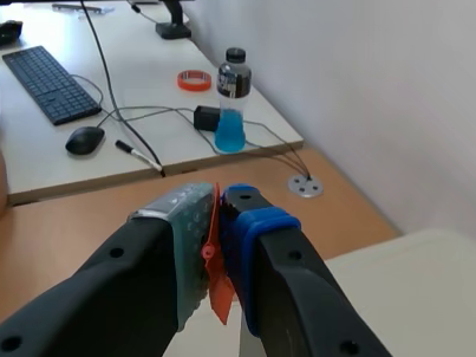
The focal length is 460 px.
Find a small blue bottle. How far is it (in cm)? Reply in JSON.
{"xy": [235, 75], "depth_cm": 91.2}
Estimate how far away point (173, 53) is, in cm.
139.7
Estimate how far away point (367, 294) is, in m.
0.48
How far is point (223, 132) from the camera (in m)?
1.02
